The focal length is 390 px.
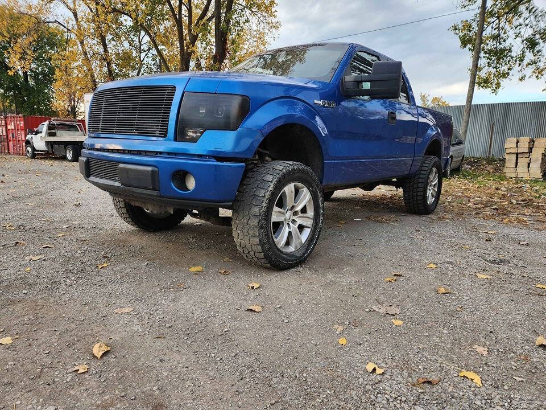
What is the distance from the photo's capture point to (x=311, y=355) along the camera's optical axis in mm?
2033

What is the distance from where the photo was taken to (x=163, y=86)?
2930mm

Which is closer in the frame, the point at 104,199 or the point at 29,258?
the point at 29,258

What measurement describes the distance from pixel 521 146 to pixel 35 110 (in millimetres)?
40981

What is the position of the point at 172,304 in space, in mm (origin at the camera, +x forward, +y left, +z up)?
(2590, 669, -661)

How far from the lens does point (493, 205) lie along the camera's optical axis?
23.2 feet

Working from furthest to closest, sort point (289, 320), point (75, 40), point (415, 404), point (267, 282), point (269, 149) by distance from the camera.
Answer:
point (75, 40) → point (269, 149) → point (267, 282) → point (289, 320) → point (415, 404)

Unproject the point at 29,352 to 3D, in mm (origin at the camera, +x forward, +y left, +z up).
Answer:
(1992, 1242, -752)

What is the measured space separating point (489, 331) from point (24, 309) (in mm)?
2860

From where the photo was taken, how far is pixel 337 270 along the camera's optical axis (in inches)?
129

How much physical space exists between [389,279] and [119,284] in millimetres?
2083

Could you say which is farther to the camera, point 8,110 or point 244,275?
point 8,110

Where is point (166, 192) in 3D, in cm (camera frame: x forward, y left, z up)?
(282, 77, 9)

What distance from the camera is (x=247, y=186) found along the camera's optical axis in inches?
117

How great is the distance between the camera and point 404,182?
5758mm

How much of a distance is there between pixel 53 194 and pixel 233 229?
5.55 meters

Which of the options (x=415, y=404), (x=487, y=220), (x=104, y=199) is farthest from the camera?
(x=104, y=199)

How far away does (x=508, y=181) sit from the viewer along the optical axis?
37.0 feet

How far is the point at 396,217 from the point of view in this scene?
225 inches

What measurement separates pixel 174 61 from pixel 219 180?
19.4 metres

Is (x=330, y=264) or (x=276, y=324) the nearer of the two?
(x=276, y=324)

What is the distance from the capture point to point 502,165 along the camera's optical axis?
47.2 ft

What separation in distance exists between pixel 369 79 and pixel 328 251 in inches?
64.8
